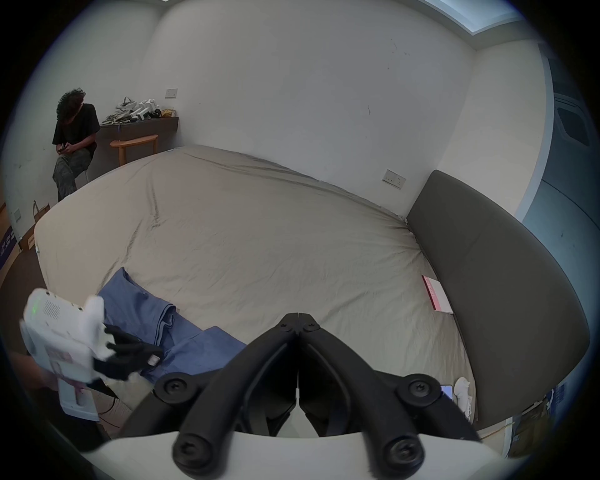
Is the separation between the spot at pixel 307,111 and the camera under 50 centimeters? Answer yes or no.
Answer:
no
Tell me the distance from the camera to the spot at pixel 294,148. Use cm. Number only.
Answer:
123.1
distance from camera to the spot at pixel 361,147 in cm? Number only.
Answer:
113.4
Is the spot at pixel 171,163 farther from the camera than the spot at pixel 238,256, or is it the other way around?
Answer:
spot at pixel 171,163
How far does the spot at pixel 219,156 lie from the point of view of this shot in cm? Number only.
Answer:
113.4
